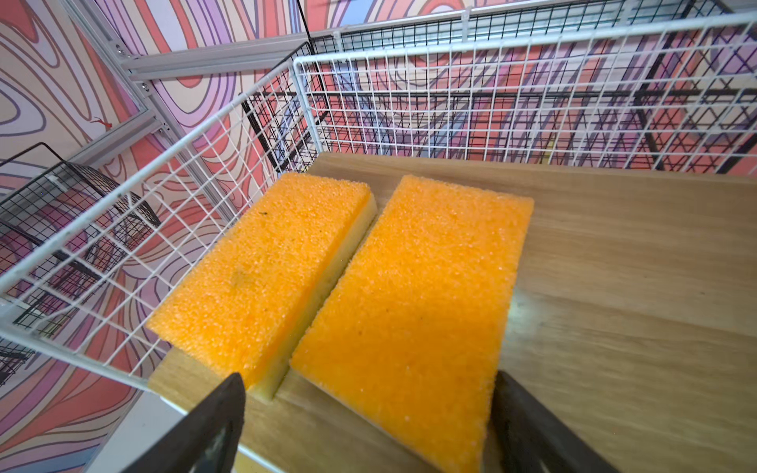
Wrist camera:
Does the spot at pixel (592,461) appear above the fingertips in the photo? No
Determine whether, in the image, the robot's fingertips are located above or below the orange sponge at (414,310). Below
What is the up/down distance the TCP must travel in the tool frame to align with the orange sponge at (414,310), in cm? Up by 1.7 cm
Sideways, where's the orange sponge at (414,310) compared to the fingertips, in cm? Right by 1.8 cm
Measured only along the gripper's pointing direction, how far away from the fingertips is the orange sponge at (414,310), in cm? ~1.9 cm
